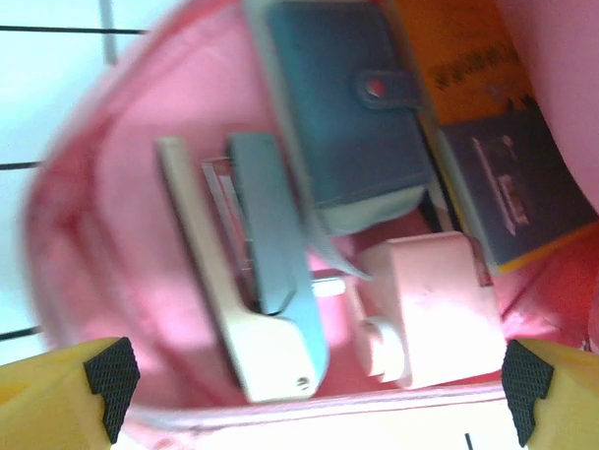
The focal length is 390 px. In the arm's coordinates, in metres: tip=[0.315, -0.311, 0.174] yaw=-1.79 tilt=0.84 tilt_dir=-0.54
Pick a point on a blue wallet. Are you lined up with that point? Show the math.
Blue wallet: at (344, 105)
Where the gripper would land if lowered vertically: (247, 352)
Offset right in the picture ≈ 0.038 m
Offset up in the picture ≈ 0.122 m
Picture right, in the arm's axes = (cos(yaw), sin(yaw)) = (cos(-1.79), sin(-1.79)) = (-0.217, -0.976)
Picture up, in the arm's axes = (-sin(yaw), cos(yaw)) = (0.976, -0.217)
Move = offset right × picture right + offset up × picture up = 0.038 × (-0.217, -0.976) + 0.122 × (0.976, -0.217) = (0.111, -0.064) m
Target = tip + move = (0.315, -0.311) + (0.111, -0.064) = (0.426, -0.375) m
Length of the move = √(0.111² + (-0.064)²) = 0.128 m
Lined up (within 0.02 m)? 0.128 ≥ 0.02, so no
